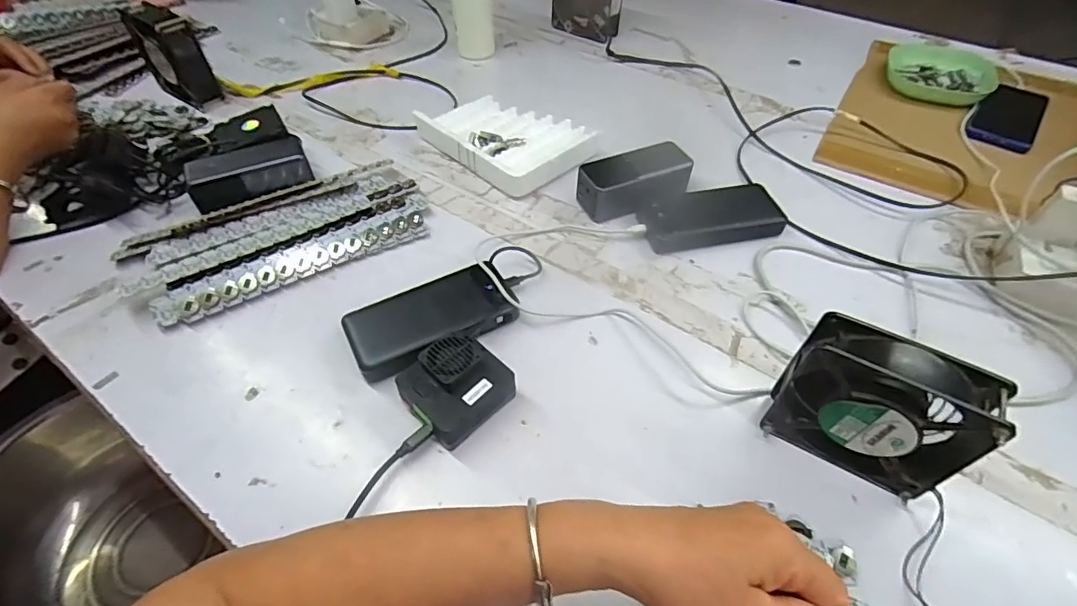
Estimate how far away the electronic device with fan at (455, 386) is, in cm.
43.2
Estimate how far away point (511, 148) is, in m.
0.670
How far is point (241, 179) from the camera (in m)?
0.586
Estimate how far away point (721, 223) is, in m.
0.580
